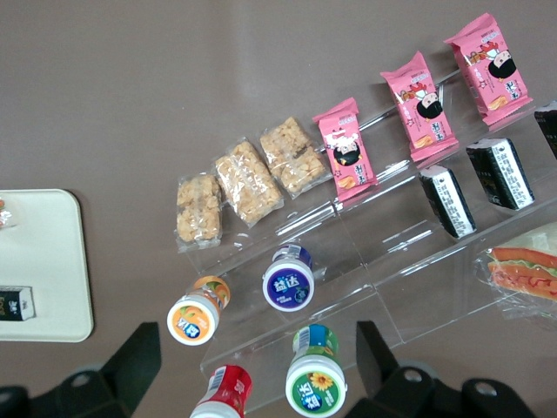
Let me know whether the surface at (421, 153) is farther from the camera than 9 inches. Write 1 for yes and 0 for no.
1
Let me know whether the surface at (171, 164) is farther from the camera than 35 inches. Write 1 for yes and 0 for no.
0
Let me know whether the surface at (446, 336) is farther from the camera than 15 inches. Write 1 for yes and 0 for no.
1
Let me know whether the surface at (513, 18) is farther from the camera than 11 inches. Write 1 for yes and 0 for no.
1
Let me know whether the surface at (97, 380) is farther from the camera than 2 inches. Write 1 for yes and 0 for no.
1
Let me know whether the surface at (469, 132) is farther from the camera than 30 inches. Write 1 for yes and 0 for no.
0
